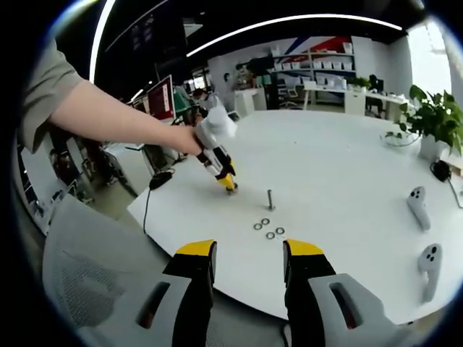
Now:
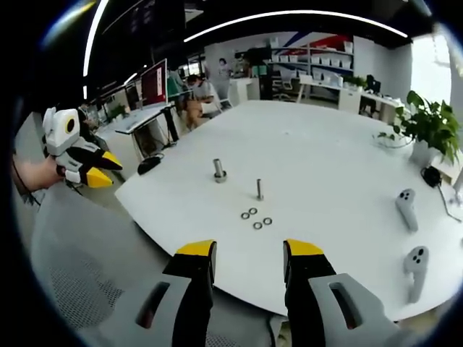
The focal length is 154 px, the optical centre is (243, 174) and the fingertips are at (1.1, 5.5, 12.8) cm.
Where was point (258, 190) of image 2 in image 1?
[269, 200]
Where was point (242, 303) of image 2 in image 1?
[253, 310]
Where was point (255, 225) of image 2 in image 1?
[267, 235]
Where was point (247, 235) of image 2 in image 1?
[259, 245]
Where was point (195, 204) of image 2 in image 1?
[208, 217]
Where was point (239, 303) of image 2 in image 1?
[250, 311]
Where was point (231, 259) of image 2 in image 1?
[243, 269]
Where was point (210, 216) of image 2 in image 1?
[222, 228]
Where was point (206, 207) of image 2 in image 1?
[218, 219]
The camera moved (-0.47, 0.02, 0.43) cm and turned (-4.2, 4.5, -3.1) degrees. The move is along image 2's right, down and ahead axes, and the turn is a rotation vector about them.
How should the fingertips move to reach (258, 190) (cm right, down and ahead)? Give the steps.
In image 1: (269, 200)
Lens distortion: small
With the camera's turn undone = (269, 200) rotated by (4.2, -4.5, 3.1) degrees = (255, 189)
Shift in x = 255 - 258 = -3 px, too small to triangulate
Depth by eye ~ 33.6 cm
Right of the camera ~ 3.4 cm
Down from the camera ~ 3.6 cm
Offset = (right, down, depth) - fingertips = (3.4, 3.6, 33.6) - (1.1, 5.5, 12.8) = (2.3, -1.9, 20.8) cm
Between the fingers? no
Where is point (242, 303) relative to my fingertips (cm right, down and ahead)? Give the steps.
In image 1: (253, 310)
Lens distortion: too large to triangulate
Depth by eye ~ 18.4 cm
Right of the camera ~ -0.1 cm
Down from the camera ~ 21.1 cm
Offset = (right, down, depth) - fingertips = (-0.1, 21.1, 18.4) - (1.1, 5.5, 12.8) = (-1.2, 15.6, 5.6) cm
Between the fingers? no
